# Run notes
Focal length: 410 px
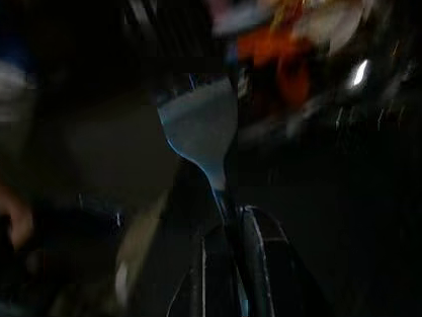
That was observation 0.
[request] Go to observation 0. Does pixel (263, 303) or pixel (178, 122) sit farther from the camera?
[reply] Pixel (178, 122)
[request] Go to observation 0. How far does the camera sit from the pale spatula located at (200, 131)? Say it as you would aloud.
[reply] One hundred twenty-two millimetres
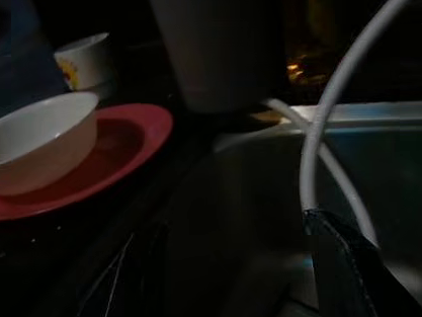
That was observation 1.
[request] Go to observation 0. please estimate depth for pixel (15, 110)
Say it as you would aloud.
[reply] Nine hundred seventy-five millimetres
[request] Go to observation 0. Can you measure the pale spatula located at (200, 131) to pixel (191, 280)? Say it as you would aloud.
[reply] Fifty-three millimetres
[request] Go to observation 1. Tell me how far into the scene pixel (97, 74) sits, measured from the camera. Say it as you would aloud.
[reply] Six hundred six millimetres
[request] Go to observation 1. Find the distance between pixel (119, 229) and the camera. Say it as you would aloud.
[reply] Three hundred twenty-one millimetres
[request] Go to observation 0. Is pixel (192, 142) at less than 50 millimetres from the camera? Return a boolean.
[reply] False
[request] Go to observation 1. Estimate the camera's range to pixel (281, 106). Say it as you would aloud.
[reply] Three hundred seventy-nine millimetres
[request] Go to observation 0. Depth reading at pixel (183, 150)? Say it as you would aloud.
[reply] One hundred twenty millimetres
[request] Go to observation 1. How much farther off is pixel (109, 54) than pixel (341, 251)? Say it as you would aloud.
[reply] Five hundred six millimetres
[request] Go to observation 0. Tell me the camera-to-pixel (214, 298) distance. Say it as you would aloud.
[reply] Seventy-three millimetres
